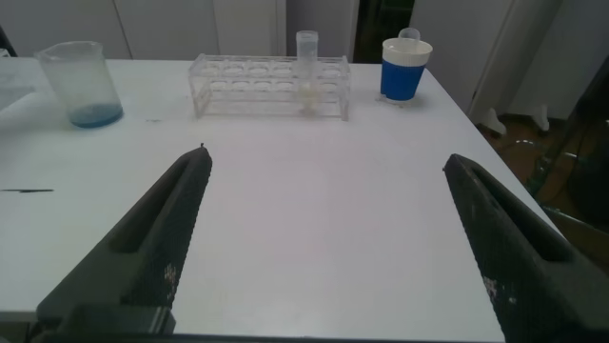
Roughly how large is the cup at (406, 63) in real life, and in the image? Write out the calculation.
True span: about 10.0 cm
Opposite edges: (405, 101), (408, 38)
Apparent span = sqrt((408 - 405)^2 + (101 - 38)^2) = 63 px
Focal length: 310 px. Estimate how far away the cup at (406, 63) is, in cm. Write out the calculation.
Distance from the camera = focal length * true span / apparent span = 310 * 10.0 / 63 = 49.2 cm
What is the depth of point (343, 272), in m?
0.28
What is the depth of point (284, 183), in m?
0.37
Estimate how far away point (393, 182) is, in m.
0.37
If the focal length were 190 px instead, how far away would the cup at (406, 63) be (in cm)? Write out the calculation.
Distance from the camera = focal length * true span / apparent span = 190 * 10.0 / 63 = 30.2 cm
